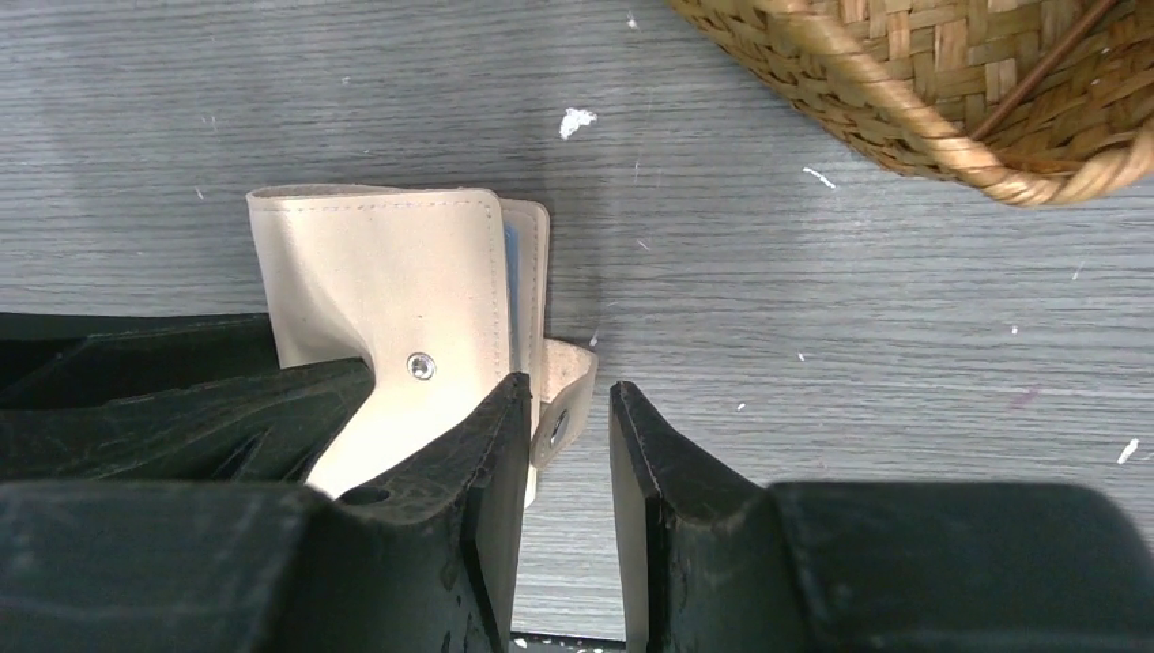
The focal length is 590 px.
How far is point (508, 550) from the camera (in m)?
0.113
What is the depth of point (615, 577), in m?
0.216
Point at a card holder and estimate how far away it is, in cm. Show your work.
Position in the image: (402, 271)
Edge pixels: (275, 339), (581, 349)
Size in pixels = √((581 − 275)² + (349 − 339)²) = 306 px
Real size ≈ 8.8 cm
Depth = focal length × real size ÷ size in pixels = 590 × 8.8 ÷ 306 = 17.0 cm
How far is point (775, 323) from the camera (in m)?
0.169
